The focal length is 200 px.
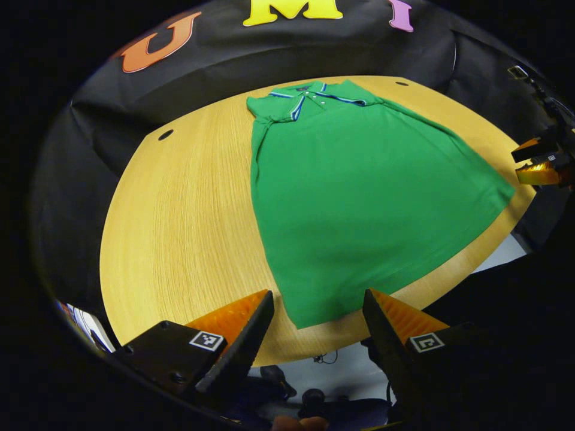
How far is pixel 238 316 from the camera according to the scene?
0.104m

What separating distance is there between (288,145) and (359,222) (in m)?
0.169

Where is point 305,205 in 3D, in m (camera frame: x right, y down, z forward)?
(0.019, -0.013, 0.203)

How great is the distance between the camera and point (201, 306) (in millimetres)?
166

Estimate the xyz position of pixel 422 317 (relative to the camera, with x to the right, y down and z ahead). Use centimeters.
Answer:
(7.6, 7.0, 7.7)

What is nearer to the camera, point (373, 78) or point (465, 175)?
point (465, 175)

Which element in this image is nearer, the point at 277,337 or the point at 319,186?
the point at 277,337

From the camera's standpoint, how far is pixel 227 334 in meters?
0.082

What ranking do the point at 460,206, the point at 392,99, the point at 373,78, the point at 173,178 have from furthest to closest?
1. the point at 373,78
2. the point at 392,99
3. the point at 173,178
4. the point at 460,206

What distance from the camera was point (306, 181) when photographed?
0.221 meters

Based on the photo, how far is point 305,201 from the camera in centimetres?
20.5

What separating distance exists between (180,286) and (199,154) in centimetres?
25.5

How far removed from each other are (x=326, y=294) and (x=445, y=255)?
0.425 ft

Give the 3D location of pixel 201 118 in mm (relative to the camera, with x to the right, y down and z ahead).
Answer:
(-263, -310, 445)

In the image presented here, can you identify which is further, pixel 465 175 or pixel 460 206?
pixel 465 175

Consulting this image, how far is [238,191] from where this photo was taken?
9.41 inches

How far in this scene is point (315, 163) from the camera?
23.5cm

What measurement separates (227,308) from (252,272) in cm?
6.6

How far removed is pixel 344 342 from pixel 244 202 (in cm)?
19.8

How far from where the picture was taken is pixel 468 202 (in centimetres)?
15.9

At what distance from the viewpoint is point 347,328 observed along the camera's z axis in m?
0.131

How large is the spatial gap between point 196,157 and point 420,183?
0.362 metres

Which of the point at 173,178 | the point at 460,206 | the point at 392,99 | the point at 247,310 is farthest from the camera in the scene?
the point at 392,99
